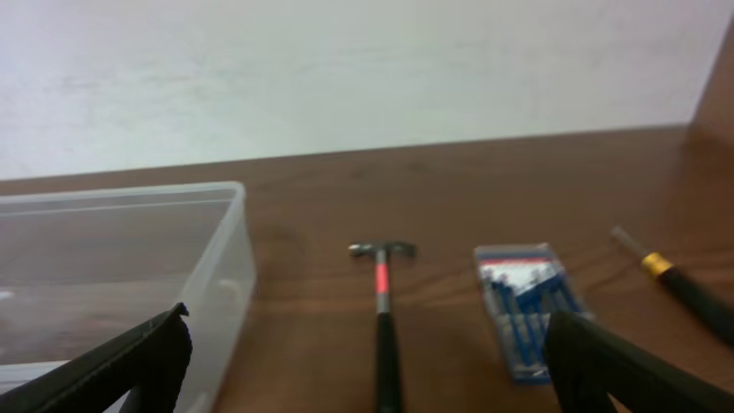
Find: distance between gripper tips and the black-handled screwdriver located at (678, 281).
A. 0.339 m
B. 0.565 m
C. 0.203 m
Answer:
A
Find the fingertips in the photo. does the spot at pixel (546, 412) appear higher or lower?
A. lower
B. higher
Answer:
A
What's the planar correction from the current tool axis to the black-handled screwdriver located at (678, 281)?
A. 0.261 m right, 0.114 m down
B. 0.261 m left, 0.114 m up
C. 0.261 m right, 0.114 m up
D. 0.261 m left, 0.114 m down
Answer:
A
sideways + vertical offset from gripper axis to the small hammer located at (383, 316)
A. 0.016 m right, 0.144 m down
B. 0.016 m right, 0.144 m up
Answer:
A
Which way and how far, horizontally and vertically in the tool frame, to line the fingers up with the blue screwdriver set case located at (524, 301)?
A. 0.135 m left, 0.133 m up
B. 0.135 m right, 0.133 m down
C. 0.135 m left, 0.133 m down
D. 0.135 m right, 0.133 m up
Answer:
B
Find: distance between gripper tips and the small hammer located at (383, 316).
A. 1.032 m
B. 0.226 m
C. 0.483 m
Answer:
B
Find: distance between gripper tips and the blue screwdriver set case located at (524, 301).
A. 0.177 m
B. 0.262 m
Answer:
B
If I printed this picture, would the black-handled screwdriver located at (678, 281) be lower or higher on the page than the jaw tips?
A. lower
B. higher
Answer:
B
